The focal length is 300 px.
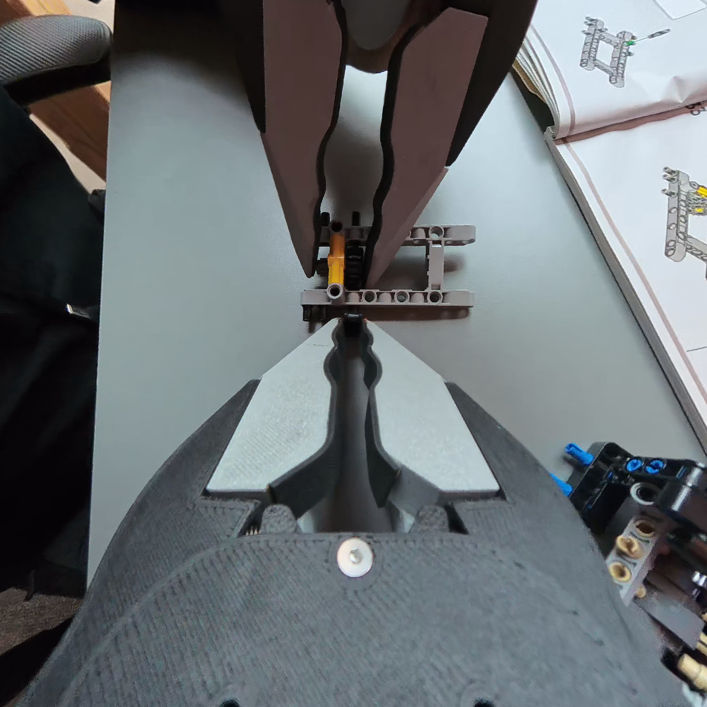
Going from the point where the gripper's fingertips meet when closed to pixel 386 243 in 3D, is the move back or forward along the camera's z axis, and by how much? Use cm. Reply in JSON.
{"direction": "back", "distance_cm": 1.8}

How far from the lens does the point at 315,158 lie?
11.4cm

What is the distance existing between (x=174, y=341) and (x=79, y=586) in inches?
11.20

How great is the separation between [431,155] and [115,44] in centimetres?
31.9

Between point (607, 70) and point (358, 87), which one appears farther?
point (358, 87)

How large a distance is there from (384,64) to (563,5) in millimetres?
150

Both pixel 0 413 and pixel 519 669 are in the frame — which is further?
pixel 0 413

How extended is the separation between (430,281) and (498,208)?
0.204ft

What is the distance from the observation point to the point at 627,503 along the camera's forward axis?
0.11 meters

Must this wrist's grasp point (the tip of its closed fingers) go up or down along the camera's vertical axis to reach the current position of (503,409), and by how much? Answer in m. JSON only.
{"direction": "down", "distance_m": 0.040}

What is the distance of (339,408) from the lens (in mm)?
147

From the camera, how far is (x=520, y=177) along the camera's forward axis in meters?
0.17

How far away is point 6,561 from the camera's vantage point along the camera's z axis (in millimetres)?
236

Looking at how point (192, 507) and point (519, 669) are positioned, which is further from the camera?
point (192, 507)

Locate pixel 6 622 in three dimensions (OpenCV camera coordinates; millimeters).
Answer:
(-901, 698, 771)

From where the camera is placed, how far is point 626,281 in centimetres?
14.1

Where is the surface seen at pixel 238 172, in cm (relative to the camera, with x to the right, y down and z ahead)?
(-7.5, -11.8, 19.4)

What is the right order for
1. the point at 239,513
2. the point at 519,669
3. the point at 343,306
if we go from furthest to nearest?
1. the point at 343,306
2. the point at 239,513
3. the point at 519,669

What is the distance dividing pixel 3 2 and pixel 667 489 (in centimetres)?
107.5

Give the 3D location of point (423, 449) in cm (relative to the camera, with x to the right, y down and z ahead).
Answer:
(1.7, 2.4, 7.4)

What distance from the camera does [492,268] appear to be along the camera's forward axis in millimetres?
155

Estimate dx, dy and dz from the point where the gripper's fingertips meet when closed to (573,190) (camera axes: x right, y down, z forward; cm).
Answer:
(11.9, -7.4, 0.7)

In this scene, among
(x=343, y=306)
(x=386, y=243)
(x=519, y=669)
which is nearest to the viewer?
(x=519, y=669)

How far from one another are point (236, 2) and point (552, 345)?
6.79 inches

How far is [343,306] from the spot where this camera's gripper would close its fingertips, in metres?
0.01

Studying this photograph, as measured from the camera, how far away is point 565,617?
4.3cm

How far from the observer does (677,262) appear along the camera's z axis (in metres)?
0.14
